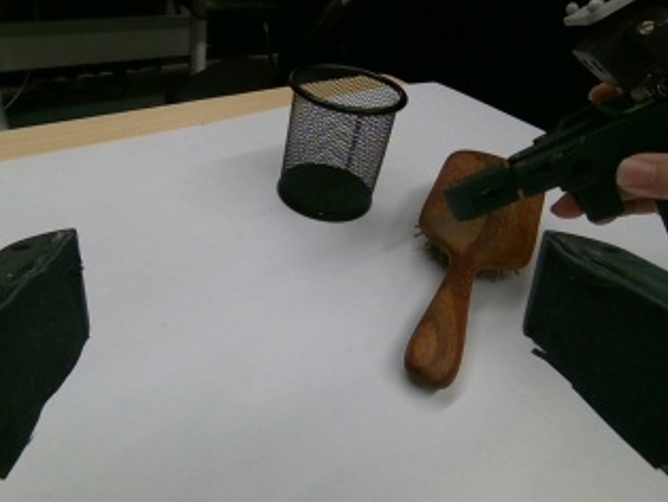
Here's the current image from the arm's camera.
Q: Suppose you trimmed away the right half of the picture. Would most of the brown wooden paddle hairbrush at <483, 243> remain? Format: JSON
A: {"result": "no"}
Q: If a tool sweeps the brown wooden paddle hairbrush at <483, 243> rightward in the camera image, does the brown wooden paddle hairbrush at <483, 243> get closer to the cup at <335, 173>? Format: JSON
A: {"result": "no"}
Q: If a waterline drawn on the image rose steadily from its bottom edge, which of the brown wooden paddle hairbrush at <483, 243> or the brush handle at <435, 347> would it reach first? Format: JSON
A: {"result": "the brush handle"}
